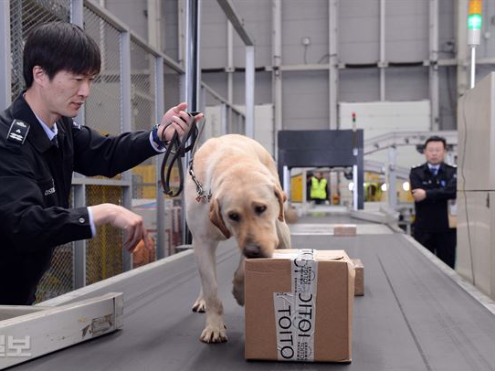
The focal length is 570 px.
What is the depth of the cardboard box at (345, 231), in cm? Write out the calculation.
Endpoints: (333, 230), (356, 230)
Physical size ≈ 26.3 cm
Size in pixels = 356 - 333 = 23 px
Depth = focal length · physical size / size in pixels = 570 · 26.3 / 23 = 651.8 cm
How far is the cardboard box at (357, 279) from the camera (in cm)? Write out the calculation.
Endpoints: (357, 259), (360, 296)
Physical size ≈ 20.0 cm
Size in pixels = √((360 - 357)² + (296 - 259)²) = 37 px
Depth = focal length · physical size / size in pixels = 570 · 20.0 / 37 = 308.1 cm
